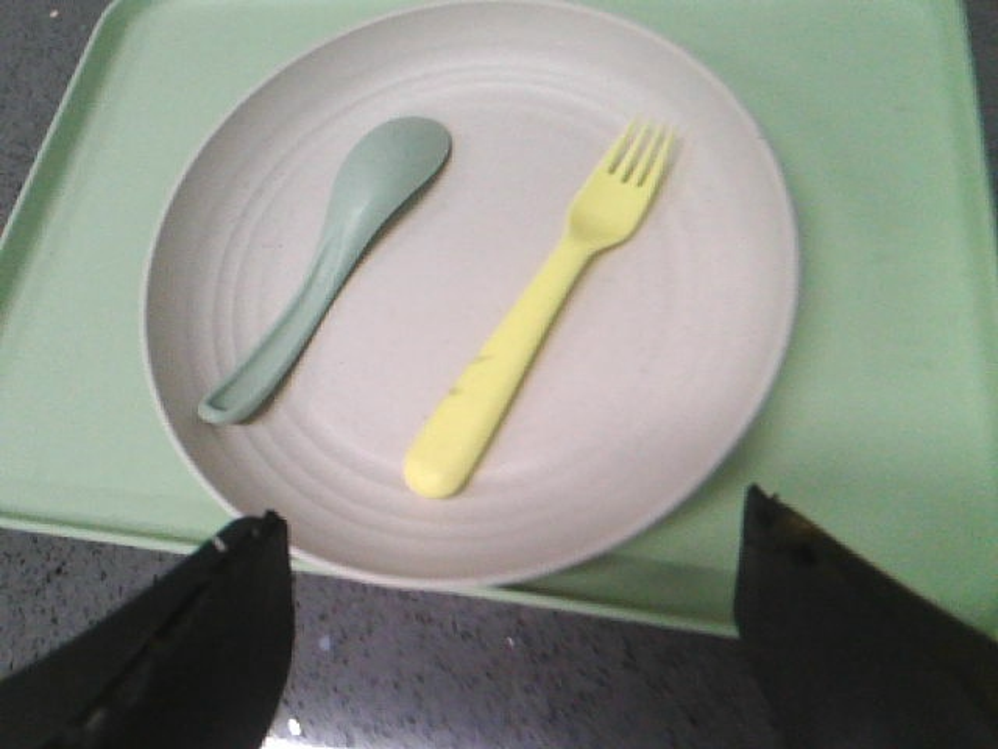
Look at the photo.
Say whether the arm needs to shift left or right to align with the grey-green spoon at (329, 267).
Easy: left.
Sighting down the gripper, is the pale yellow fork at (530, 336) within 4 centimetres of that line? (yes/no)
Yes
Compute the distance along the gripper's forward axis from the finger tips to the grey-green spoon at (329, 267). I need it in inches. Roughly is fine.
7 inches in the pointing direction.
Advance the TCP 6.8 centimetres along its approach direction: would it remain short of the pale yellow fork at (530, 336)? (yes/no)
Yes
